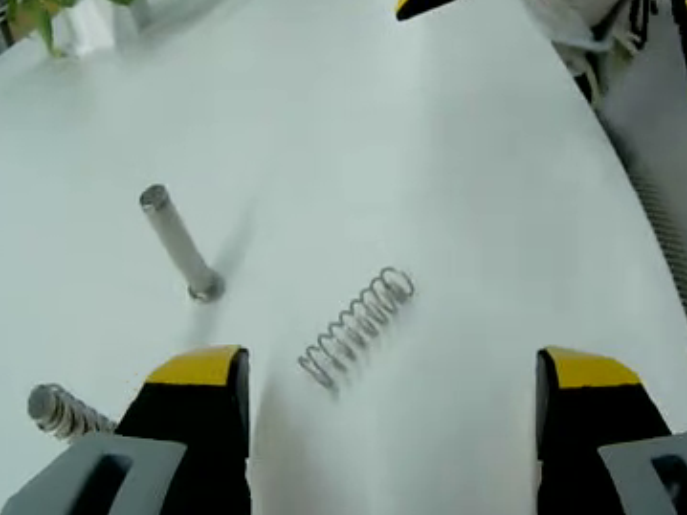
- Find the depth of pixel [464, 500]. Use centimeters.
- It's roughly 11.4 cm from the lens.
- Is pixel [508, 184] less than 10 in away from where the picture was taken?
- Yes.
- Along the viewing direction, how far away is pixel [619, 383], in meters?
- I'd say 0.080 m.
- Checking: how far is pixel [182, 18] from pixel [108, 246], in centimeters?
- Looks like 44.9 cm.
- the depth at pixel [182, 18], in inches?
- Its depth is about 19.1 in.
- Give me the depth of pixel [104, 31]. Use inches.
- Around 16.8 in.
